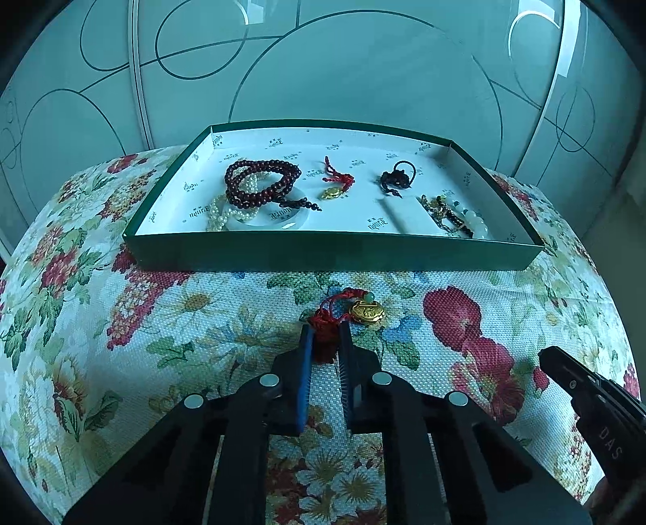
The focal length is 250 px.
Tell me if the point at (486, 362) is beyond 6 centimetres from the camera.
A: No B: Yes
B

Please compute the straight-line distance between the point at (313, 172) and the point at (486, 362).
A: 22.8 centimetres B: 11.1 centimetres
A

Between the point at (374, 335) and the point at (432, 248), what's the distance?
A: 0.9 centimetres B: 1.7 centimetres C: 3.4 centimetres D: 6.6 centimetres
D

